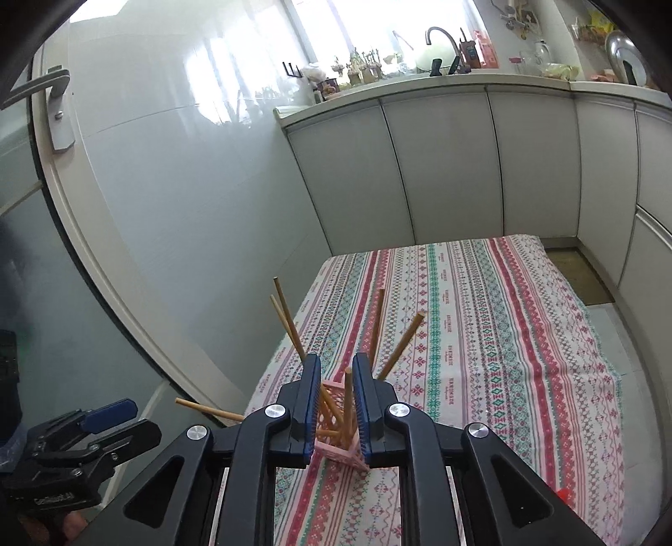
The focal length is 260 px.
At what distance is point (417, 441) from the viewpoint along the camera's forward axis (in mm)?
64

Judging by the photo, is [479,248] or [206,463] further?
[479,248]

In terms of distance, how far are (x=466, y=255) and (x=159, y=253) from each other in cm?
69.1

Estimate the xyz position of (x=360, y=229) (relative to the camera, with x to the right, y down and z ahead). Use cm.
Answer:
(10.0, -29.6, 112.8)

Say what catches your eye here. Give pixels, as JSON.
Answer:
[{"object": "holder", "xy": [336, 447]}]

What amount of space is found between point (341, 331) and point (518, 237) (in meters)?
0.513

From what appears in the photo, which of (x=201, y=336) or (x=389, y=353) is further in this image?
(x=201, y=336)

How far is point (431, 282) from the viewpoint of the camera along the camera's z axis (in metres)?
0.530

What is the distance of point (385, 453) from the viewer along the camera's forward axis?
0.219 feet

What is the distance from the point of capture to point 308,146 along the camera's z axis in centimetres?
93.1

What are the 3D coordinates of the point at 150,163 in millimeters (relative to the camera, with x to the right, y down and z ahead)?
(-409, -289, 400)

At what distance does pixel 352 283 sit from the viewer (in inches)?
24.20

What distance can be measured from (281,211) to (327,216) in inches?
11.90

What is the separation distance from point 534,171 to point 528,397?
0.924 meters

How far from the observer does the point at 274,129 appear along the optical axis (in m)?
0.839

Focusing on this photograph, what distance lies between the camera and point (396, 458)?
6.7 centimetres

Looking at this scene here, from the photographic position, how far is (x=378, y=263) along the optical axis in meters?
0.649

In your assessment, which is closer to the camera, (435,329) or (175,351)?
(175,351)
